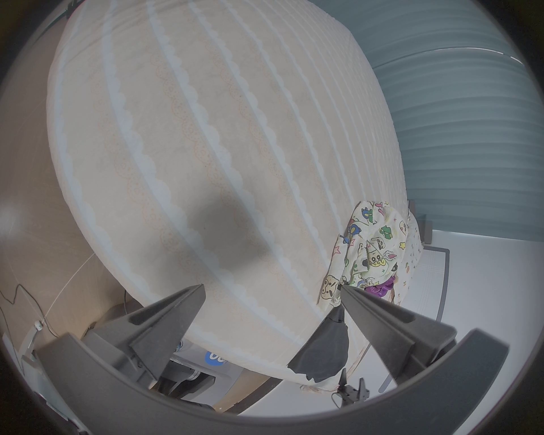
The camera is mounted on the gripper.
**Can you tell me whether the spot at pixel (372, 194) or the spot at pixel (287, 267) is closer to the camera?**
The spot at pixel (287, 267).

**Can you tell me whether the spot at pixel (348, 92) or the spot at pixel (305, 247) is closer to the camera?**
The spot at pixel (305, 247).

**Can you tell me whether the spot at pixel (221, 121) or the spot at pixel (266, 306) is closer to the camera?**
The spot at pixel (221, 121).

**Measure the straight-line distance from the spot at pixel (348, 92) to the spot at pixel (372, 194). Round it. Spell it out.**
Thirty-two centimetres.

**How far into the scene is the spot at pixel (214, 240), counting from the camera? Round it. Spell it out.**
Fifteen centimetres.

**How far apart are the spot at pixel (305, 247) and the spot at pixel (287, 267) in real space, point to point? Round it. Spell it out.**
Five centimetres.

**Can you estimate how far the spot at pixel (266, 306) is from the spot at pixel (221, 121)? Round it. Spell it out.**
Twenty-five centimetres.

